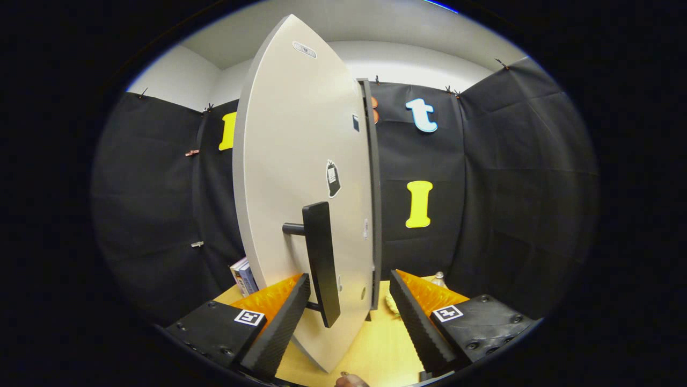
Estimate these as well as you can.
Q: Could you work out the distance between the spot at [376, 95] and the spot at [392, 314]? In meters, please. Answer in JSON.
A: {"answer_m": 1.274}
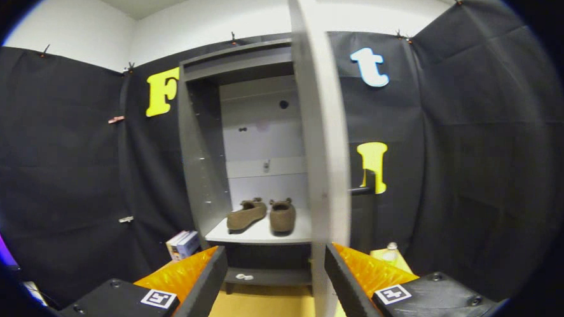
Q: Could you work out the distance between the spot at [140, 187] and the spot at [130, 105]? In meters, please. Answer in JSON.
A: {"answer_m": 0.558}
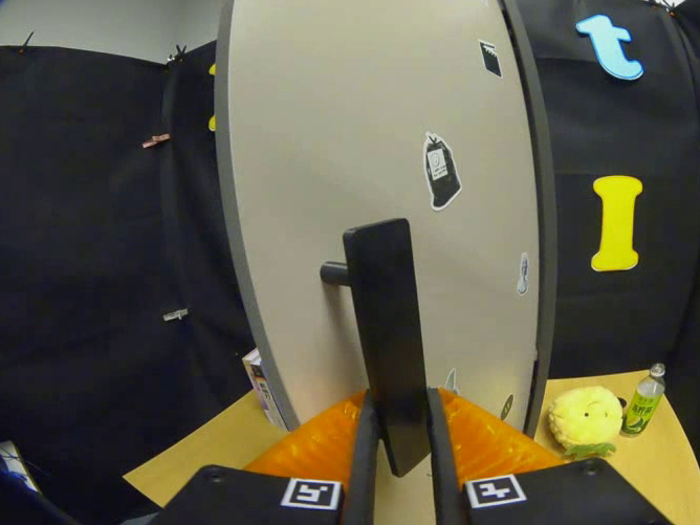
Q: Could you work out the distance between the spot at [161, 446] and the small box at [261, 386]? In meters, please. Answer in JSON.
A: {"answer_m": 0.672}
